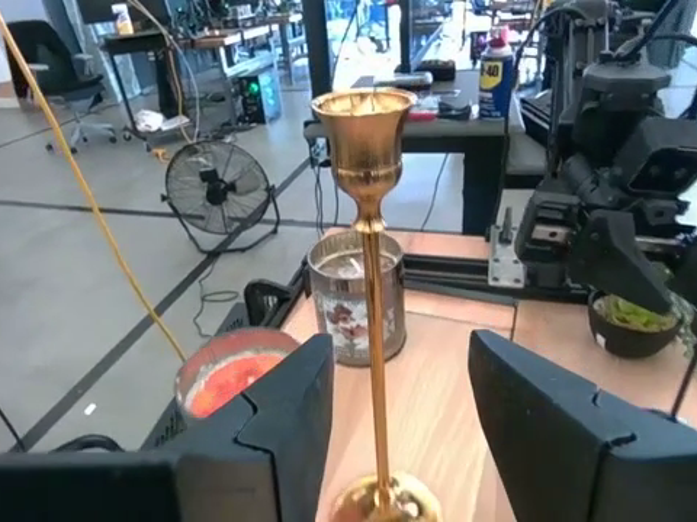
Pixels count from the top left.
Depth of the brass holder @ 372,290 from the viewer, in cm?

18.5 centimeters

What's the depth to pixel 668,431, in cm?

6.1 centimeters

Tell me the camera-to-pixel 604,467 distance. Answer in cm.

5.7 centimeters

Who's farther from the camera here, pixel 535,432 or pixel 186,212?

pixel 186,212

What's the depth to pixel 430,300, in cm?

70.2 centimeters

